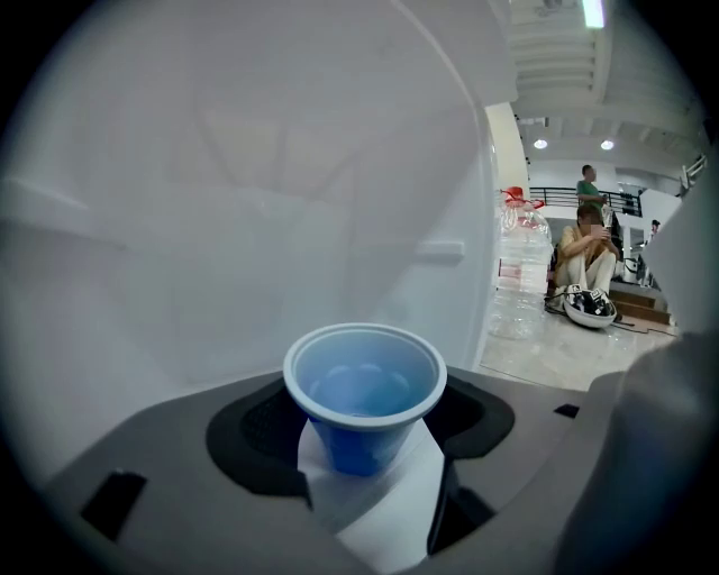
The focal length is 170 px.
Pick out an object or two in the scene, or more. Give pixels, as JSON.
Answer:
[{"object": "blue cup", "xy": [363, 393]}]

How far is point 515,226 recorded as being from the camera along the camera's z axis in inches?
16.34

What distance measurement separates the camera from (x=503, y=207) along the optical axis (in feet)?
1.52

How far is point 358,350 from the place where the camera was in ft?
0.33

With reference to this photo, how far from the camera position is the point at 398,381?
0.10m

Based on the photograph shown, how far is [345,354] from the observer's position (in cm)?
9.9

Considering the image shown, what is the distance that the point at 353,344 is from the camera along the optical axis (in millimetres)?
99

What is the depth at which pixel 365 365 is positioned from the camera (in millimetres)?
101

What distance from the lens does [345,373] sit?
100 mm
